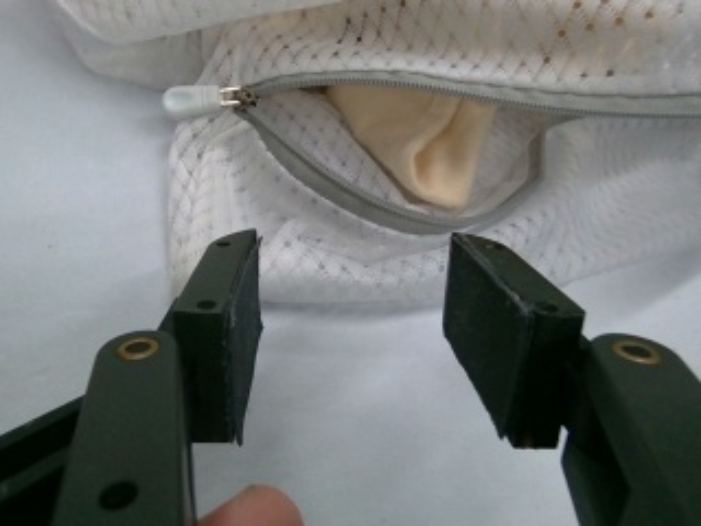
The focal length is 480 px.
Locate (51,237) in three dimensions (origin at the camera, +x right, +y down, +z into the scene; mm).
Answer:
(-81, -7, 120)

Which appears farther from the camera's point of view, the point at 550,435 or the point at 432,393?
the point at 432,393

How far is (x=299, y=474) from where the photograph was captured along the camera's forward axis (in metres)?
0.10

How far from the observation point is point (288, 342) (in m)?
0.12

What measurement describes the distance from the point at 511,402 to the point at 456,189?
0.09m

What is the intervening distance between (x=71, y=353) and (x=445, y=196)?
0.11 meters

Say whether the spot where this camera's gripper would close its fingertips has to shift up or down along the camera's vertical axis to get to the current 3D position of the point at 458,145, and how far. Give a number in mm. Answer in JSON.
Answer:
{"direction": "up", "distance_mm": 44}

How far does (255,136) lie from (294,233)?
0.120 feet

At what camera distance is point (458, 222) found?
5.77 inches

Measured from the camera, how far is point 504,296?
0.261 ft

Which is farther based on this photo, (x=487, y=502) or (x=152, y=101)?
(x=152, y=101)

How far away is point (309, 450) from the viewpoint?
0.11 m

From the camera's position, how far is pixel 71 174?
0.441 ft

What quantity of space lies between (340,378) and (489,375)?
0.05 meters

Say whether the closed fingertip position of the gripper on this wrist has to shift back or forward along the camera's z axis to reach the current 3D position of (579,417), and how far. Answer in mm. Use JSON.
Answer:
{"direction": "back", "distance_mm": 44}

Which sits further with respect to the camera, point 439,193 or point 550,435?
point 439,193

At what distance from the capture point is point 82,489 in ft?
0.15

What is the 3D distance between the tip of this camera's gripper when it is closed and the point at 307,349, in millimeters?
22

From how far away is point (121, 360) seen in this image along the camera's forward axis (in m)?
0.06

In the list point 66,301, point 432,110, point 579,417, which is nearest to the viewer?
point 579,417

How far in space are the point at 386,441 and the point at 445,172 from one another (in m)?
0.08

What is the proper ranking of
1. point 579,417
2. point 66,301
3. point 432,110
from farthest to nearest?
point 432,110 > point 66,301 > point 579,417

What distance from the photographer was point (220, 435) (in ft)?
0.24

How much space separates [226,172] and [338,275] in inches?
1.87

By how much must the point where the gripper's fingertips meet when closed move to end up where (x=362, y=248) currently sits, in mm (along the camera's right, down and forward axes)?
(3, -10, 16)

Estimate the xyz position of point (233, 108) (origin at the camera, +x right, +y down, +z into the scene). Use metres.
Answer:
(-0.037, -0.048, 0.145)

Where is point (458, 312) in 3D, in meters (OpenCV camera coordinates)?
(0.021, 0.010, 0.096)
